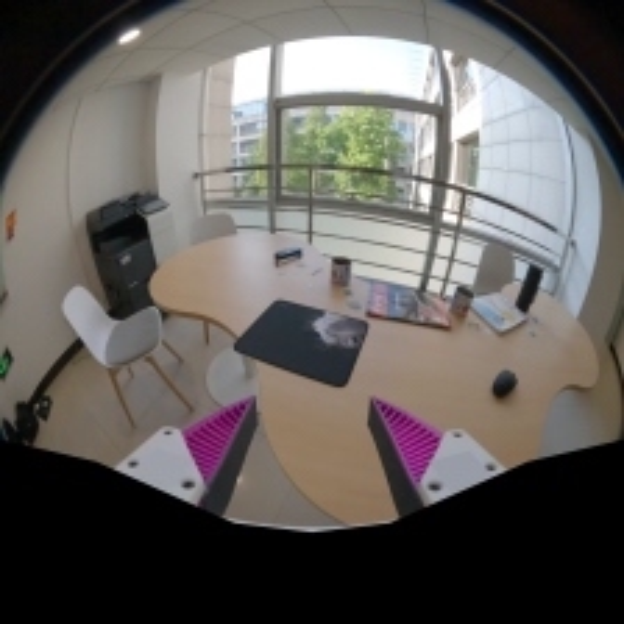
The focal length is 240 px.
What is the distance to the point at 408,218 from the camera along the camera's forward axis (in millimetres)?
1878

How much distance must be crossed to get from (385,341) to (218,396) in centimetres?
108.2

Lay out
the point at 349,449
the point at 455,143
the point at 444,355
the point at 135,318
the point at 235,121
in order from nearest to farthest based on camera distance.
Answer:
the point at 349,449, the point at 444,355, the point at 135,318, the point at 455,143, the point at 235,121

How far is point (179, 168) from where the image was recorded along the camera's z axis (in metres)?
1.90

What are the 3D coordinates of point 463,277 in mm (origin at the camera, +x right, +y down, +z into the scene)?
(1377, -310, 1896)

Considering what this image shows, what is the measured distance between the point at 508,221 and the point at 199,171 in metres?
3.15

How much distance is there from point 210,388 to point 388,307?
3.761 feet

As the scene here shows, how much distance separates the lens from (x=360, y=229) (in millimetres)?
2052

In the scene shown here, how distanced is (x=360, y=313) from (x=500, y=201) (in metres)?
1.77

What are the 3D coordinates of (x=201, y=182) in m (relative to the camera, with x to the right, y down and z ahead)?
(-1.223, -1.426, 2.223)

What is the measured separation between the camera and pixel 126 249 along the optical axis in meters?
1.33

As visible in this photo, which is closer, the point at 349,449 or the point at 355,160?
the point at 349,449

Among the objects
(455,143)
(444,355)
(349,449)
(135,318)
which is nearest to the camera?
(349,449)

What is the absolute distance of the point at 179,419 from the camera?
3.786ft

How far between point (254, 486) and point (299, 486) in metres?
0.81

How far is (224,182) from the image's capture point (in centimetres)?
223.9

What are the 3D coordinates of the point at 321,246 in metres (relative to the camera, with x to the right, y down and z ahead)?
(0.088, -0.611, 2.250)

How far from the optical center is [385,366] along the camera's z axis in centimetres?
55.6

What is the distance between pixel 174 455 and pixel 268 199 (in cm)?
243.2

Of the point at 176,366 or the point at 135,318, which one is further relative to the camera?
the point at 176,366

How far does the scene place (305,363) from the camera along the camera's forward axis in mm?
557

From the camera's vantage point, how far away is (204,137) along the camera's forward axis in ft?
6.75

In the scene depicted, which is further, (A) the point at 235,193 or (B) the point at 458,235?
(A) the point at 235,193
